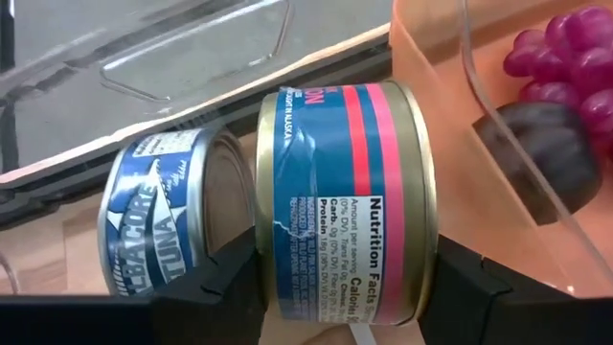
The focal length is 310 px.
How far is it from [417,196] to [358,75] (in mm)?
138

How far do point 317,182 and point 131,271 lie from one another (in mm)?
67

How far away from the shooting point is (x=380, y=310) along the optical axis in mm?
85

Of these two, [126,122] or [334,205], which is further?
[126,122]

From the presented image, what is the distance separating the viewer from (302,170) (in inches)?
3.02

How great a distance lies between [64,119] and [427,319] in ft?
0.879

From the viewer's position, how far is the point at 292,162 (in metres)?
0.077

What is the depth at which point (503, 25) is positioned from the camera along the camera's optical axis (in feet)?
0.621

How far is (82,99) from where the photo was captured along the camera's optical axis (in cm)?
23.0

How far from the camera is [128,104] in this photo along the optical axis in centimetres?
22.1

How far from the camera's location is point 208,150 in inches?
4.32

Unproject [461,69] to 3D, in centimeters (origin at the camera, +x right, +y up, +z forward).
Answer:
(9.5, 6.6, 19.3)

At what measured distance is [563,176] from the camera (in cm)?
12.2

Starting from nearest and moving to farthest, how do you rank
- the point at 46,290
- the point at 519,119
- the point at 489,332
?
the point at 489,332 → the point at 519,119 → the point at 46,290

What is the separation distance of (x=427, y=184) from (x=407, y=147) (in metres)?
0.010

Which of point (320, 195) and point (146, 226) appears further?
point (146, 226)

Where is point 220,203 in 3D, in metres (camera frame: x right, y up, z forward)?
(-0.032, -0.010, 0.114)

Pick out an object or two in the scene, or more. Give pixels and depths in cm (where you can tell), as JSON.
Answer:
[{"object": "tuna can", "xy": [346, 200], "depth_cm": 7.5}, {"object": "orange board", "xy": [432, 66]}]
